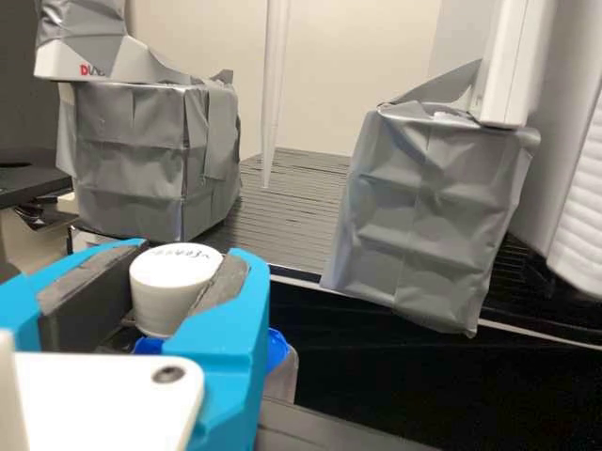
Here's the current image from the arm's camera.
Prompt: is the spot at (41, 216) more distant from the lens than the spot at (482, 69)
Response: yep

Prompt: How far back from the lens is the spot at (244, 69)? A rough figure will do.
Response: around 82 centimetres

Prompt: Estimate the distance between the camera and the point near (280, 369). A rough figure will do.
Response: around 23 centimetres

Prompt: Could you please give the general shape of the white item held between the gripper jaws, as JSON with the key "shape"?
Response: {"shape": "cylindrical"}

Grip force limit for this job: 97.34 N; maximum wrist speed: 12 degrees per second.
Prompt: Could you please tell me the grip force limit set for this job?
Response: The grip force limit for this job is 97.34 N.

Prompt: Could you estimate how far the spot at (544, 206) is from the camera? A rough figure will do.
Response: around 23 centimetres

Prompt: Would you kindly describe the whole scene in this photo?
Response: A gripper with bright coloured jaws and dark pads is in the foreground, with a white item that has handwriting on top between the jaws. Behind it are equipment parts covered in silvery-grey material, a dark ridged surface and a pale wall. A clear, tapered tip hangs down near the middle of the view.

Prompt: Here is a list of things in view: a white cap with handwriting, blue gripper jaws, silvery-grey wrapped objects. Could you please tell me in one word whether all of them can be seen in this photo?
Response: Yes

